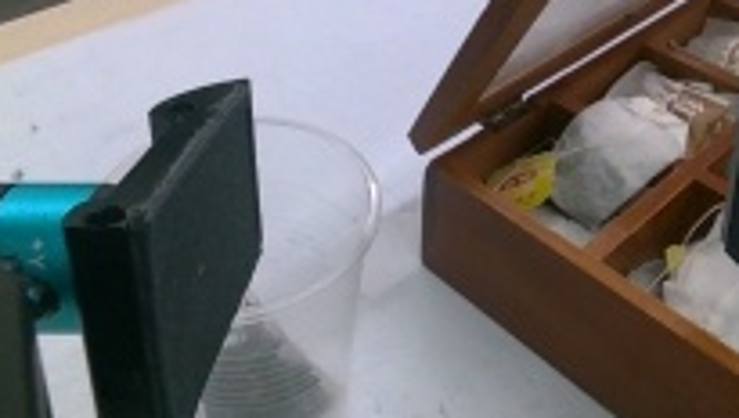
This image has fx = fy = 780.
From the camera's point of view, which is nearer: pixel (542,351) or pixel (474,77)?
pixel (474,77)
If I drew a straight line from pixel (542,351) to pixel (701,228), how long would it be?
approximately 6.8 cm
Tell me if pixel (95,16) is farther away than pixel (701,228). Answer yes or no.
yes
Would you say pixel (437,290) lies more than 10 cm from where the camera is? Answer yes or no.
yes
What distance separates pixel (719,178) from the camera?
approximately 26.0 cm
